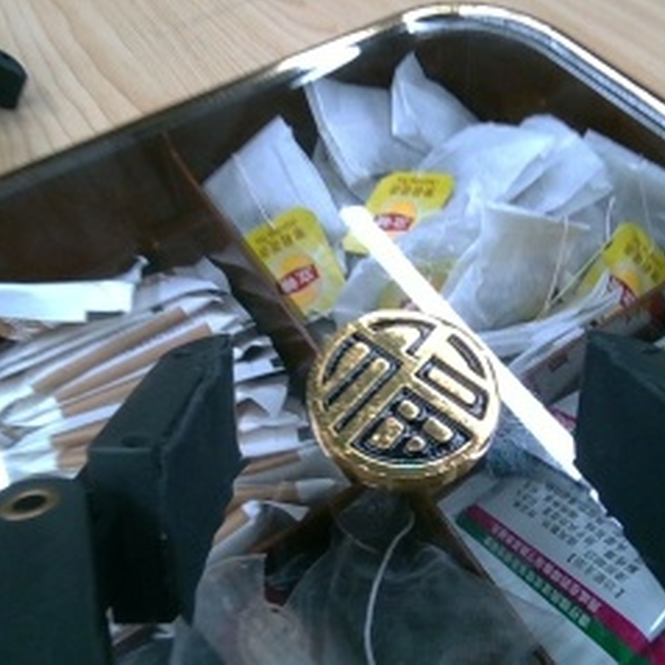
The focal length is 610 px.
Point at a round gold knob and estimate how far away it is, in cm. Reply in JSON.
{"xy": [402, 396], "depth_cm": 9.2}
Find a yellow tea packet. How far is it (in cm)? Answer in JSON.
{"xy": [287, 240], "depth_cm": 18.2}
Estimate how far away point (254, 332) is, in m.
0.166
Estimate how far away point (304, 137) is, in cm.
19.7
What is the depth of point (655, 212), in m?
0.181
